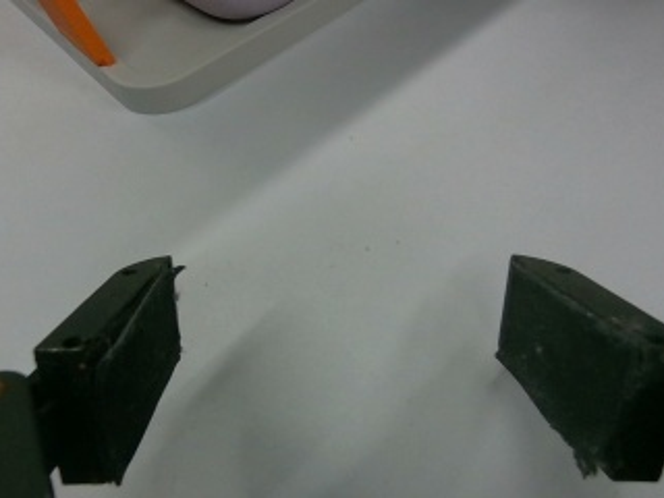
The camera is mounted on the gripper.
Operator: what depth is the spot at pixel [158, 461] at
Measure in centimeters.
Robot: 10.4 centimeters
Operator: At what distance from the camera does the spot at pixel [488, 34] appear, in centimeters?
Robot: 18.8 centimeters
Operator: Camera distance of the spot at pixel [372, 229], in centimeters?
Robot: 13.7 centimeters
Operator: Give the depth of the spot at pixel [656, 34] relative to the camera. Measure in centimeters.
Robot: 18.2 centimeters
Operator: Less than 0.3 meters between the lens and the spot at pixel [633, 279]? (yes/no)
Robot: Yes
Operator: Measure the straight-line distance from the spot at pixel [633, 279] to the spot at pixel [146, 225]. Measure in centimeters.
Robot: 14.3 centimeters
